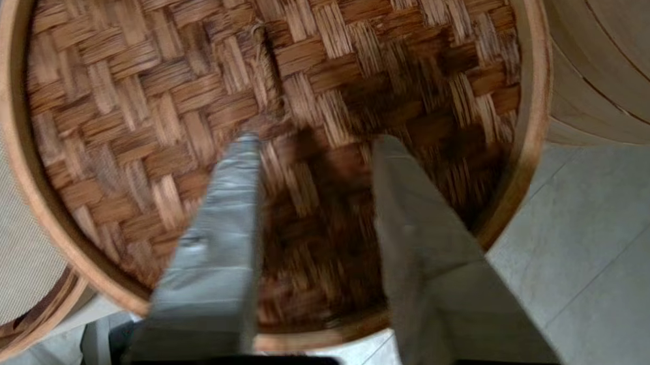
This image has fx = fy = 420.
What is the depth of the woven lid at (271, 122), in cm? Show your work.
Physical size ≈ 24.8 cm
Endpoints: (31, 122), (515, 122)
Size in the image = 515 - 31 = 484 px
Depth = focal length · physical size / size in the image = 420 · 24.8 / 484 = 21.5 cm
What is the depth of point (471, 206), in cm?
21.2
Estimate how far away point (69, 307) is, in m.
0.379
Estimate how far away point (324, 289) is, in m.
0.213
